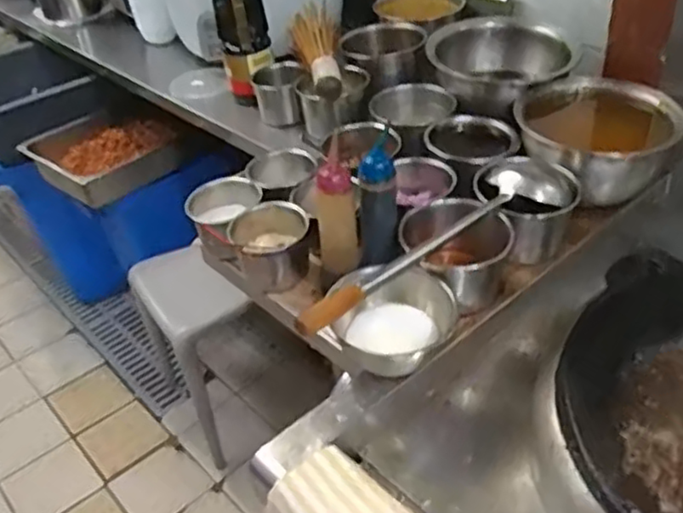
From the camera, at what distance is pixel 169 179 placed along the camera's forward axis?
6.141 ft

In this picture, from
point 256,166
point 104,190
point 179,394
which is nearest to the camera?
point 256,166

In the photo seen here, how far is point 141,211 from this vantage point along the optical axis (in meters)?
1.913

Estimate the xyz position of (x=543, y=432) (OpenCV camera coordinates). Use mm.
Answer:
(236, 206, 781)

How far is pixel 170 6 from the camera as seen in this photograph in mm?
1734

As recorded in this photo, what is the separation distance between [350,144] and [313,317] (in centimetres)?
50.5

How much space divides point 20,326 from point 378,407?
188.8cm

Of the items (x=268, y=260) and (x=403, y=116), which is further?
(x=403, y=116)

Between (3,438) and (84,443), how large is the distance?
254 millimetres

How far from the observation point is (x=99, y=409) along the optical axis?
204.5 centimetres

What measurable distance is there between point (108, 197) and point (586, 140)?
1193 millimetres

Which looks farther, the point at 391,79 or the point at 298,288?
the point at 391,79

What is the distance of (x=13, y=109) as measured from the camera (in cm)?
199.1

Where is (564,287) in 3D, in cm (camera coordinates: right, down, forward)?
(37.3, 5.1, 112.1)

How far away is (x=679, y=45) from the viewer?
133.1 centimetres

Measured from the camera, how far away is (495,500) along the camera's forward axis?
0.814 m

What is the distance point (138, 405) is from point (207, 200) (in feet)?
3.668

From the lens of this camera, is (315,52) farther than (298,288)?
Yes

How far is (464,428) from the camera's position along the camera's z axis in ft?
3.009

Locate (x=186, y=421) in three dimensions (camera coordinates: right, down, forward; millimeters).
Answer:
(-441, 471, 1936)

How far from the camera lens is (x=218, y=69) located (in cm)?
165.2

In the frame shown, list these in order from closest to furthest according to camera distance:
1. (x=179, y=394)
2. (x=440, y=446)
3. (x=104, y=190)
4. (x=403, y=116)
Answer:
1. (x=440, y=446)
2. (x=403, y=116)
3. (x=104, y=190)
4. (x=179, y=394)

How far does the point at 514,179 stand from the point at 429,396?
0.352 meters
